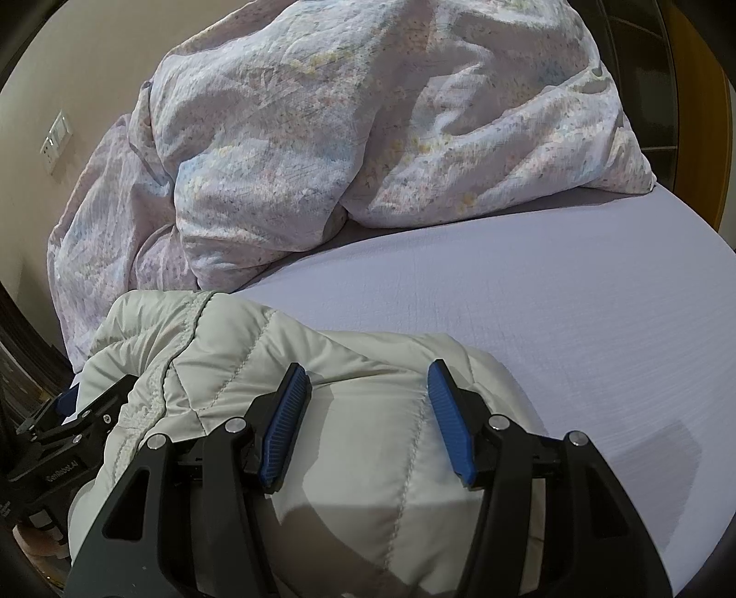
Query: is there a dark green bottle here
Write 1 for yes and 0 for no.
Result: 0
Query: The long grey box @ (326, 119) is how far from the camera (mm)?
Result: This image doesn't seem to have a long grey box in it.
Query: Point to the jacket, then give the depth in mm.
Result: (275, 349), 129 mm
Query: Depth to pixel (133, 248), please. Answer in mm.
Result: around 299 mm
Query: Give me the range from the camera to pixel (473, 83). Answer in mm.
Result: around 179 mm
